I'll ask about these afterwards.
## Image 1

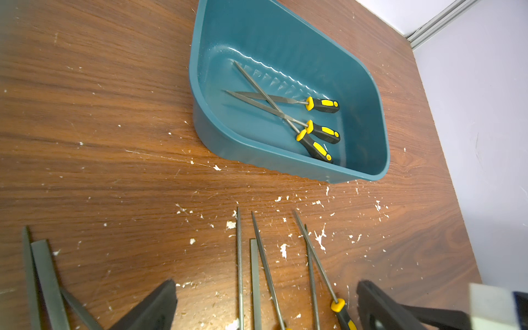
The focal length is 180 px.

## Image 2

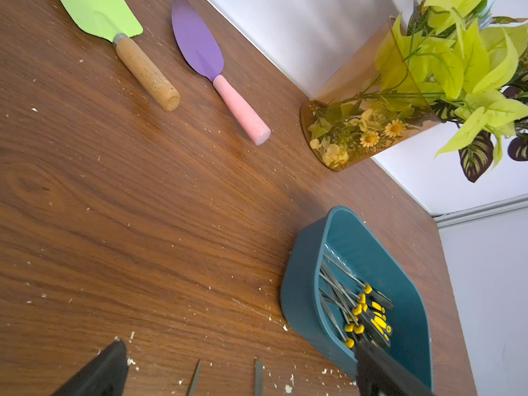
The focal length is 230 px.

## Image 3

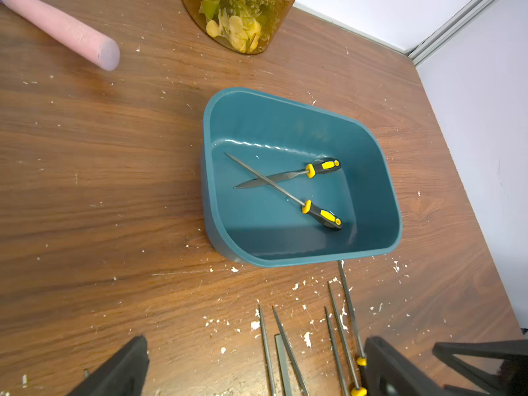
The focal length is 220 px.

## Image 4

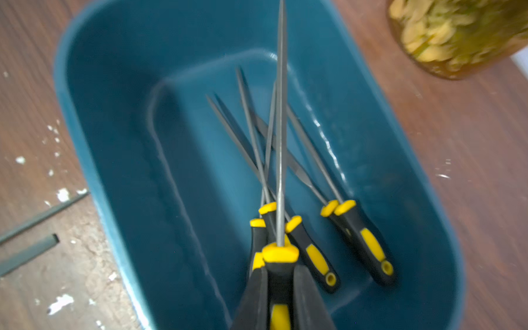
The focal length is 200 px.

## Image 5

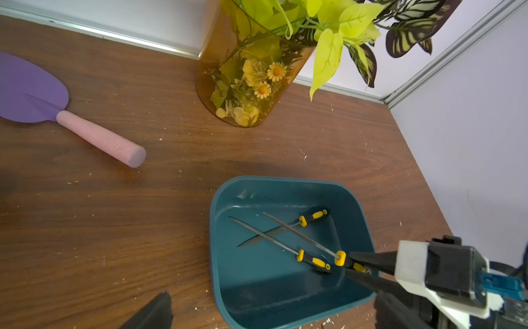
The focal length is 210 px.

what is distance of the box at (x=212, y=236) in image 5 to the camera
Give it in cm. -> 21.5 cm.
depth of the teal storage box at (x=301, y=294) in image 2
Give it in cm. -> 24.3 cm.
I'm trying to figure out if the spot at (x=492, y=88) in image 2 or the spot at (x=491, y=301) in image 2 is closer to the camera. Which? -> The spot at (x=492, y=88) in image 2.
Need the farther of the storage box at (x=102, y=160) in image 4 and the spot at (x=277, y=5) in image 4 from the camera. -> The spot at (x=277, y=5) in image 4.
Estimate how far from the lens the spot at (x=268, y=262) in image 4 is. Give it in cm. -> 8.3 cm.
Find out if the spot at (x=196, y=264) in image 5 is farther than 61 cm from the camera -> No.
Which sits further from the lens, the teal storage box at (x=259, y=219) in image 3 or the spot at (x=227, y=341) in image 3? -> The teal storage box at (x=259, y=219) in image 3.
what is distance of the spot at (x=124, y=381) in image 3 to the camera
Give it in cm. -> 7.2 cm.
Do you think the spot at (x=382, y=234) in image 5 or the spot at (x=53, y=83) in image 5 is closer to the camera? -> The spot at (x=53, y=83) in image 5.
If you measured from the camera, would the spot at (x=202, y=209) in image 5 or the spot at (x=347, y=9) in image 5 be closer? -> The spot at (x=347, y=9) in image 5.
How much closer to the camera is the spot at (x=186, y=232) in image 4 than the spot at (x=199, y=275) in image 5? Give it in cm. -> 9.7 cm.
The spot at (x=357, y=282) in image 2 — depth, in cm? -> 39.3 cm.
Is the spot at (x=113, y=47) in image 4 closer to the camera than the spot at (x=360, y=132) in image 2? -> Yes.
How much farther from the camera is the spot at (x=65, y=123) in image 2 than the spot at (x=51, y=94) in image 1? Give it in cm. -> 4.5 cm.
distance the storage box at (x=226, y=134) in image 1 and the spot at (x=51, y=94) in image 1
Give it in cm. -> 14.3 cm.
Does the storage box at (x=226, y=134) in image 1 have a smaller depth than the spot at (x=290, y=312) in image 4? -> No.
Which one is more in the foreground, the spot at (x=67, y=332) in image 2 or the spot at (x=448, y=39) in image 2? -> The spot at (x=67, y=332) in image 2.
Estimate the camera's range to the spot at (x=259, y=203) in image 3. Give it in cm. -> 26.8 cm.
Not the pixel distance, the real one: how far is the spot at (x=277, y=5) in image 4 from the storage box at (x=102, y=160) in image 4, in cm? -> 15.0 cm.
